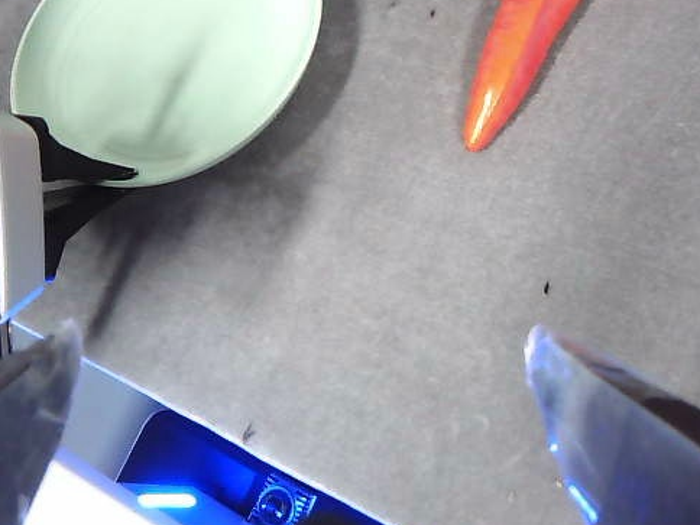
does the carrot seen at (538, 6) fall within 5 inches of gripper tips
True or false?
false
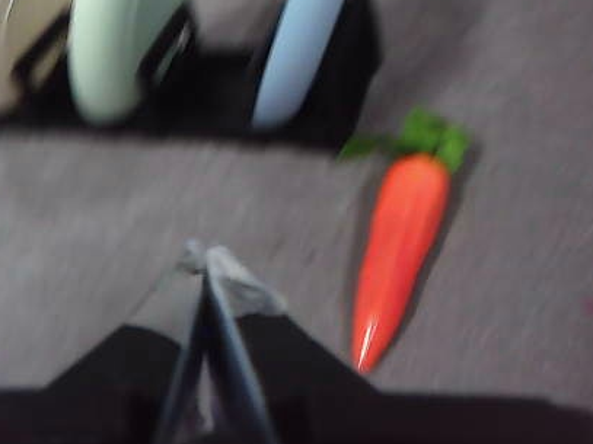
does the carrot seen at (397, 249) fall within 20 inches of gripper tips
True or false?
true
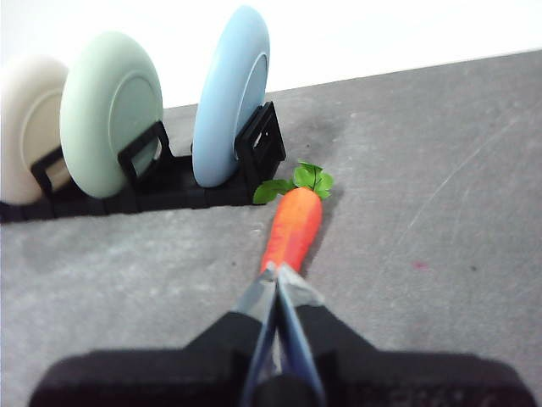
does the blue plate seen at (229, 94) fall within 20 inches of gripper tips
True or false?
true
